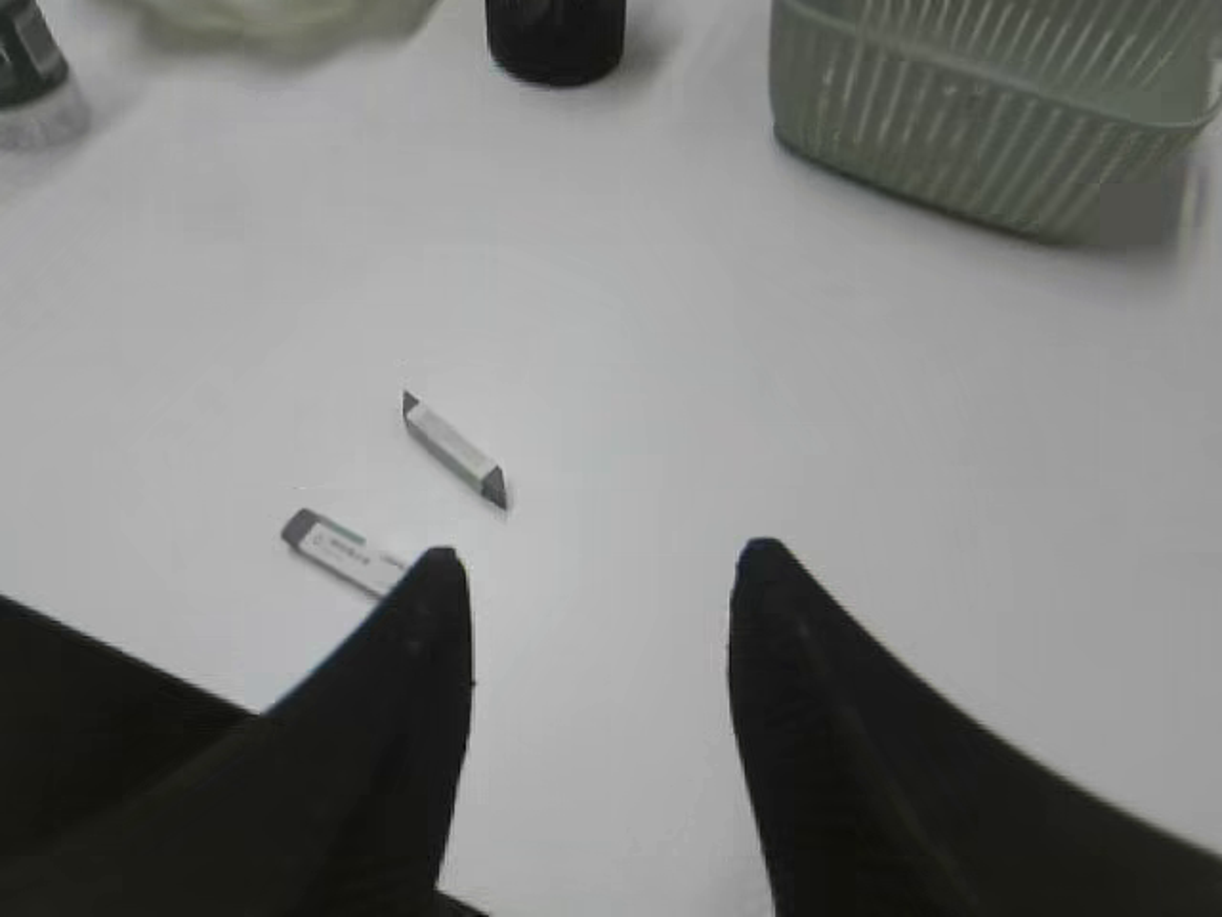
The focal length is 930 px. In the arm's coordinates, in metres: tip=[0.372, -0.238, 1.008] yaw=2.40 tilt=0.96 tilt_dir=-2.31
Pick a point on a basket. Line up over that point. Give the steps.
Basket: at (995, 113)
Spot straight below the gripper: (598, 839)
Offset right in the picture ≈ 0.173 m
Offset up in the picture ≈ 0.276 m
Picture right, in the arm's axes = (cos(yaw), sin(yaw)) = (cos(2.40), sin(2.40)) = (-0.737, 0.675)
Picture up, in the arm's axes = (-sin(yaw), cos(yaw)) = (-0.675, -0.737)
Move = offset right * picture right + offset up * picture up = 0.173 * (-0.737, 0.675) + 0.276 * (-0.675, -0.737) = (-0.314, -0.087) m
Target = tip + move = (0.372, -0.238) + (-0.314, -0.087) = (0.058, -0.325) m
Length of the move = sqrt((-0.314)^2 + (-0.087)^2) = 0.326 m
Lined up to begin with (within 0.02 m)? 0.326 >= 0.02, so no
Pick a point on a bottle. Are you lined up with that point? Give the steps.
Bottle: at (554, 42)
Spot straight below the gripper: (598, 839)
Offset right in the picture ≈ -0.020 m
Offset up in the picture ≈ 0.375 m
Picture right, in the arm's axes = (cos(yaw), sin(yaw)) = (cos(2.40), sin(2.40)) = (-0.737, 0.675)
Picture up, in the arm's axes = (-sin(yaw), cos(yaw)) = (-0.675, -0.737)
Move = offset right * picture right + offset up * picture up = -0.020 * (-0.737, 0.675) + 0.375 * (-0.675, -0.737) = (-0.238, -0.290) m
Target = tip + move = (0.372, -0.238) + (-0.238, -0.290) = (0.134, -0.528) m
Length of the move = sqrt((-0.238)^2 + (-0.290)^2) = 0.375 m
Lined up (within 0.02 m)? 0.375 >= 0.02, so no
